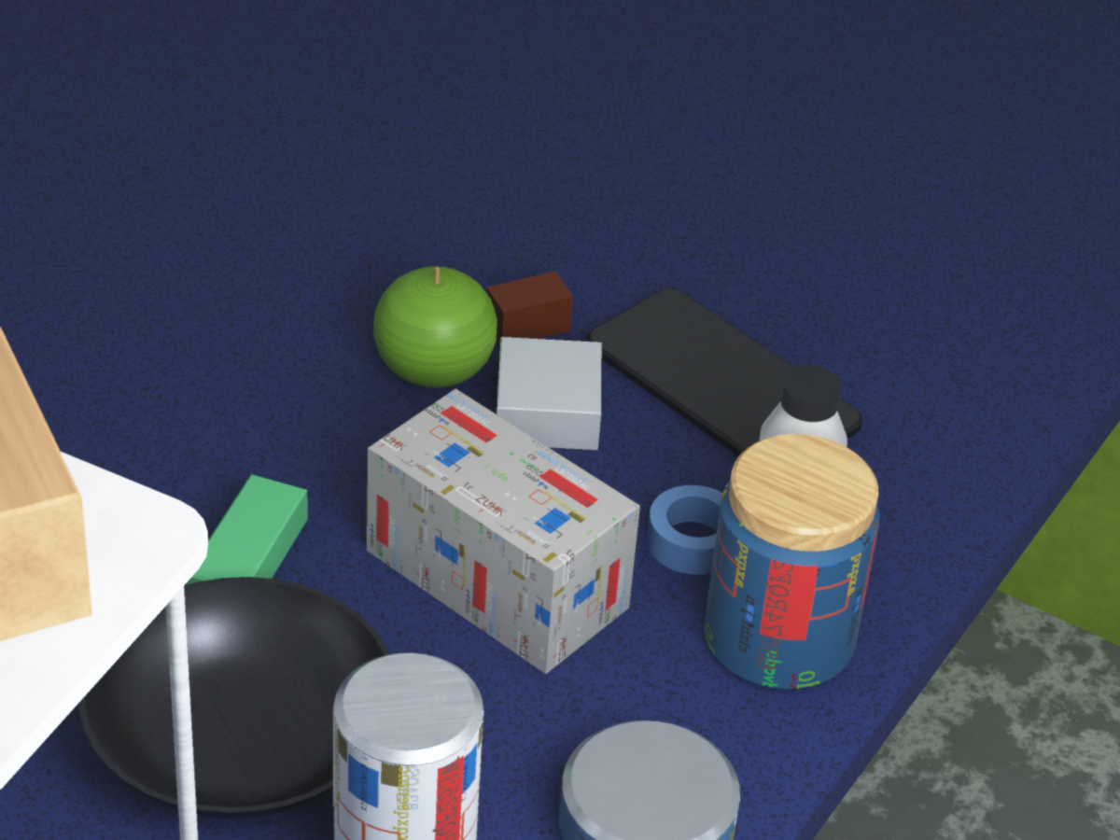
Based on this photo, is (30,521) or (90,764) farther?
(90,764)

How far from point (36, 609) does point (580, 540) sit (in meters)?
0.440

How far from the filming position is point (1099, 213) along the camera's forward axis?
1.641m

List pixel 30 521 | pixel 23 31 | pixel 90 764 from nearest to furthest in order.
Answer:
pixel 30 521 → pixel 90 764 → pixel 23 31

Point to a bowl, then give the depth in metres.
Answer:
(238, 697), 1.283 metres

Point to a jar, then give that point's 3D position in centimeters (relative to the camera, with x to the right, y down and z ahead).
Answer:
(791, 561), at (11.3, 6.9, 124.8)

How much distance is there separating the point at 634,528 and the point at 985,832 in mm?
1208

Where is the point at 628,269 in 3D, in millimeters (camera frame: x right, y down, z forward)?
(42, -92, 1569)

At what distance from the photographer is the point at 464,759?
1123mm

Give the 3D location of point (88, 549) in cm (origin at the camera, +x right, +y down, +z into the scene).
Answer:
(-17.0, 4.7, 92.2)

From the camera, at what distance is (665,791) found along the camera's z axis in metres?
1.213

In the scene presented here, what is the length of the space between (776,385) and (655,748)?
1.036 ft

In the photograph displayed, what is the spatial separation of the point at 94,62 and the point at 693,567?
59.8 cm

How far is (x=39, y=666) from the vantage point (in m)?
0.878

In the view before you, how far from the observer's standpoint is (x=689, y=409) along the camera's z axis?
57.56 inches

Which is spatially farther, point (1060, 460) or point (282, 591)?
point (1060, 460)

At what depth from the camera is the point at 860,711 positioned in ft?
4.284

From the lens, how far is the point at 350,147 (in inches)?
64.88

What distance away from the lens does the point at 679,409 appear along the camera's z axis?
146.5 centimetres
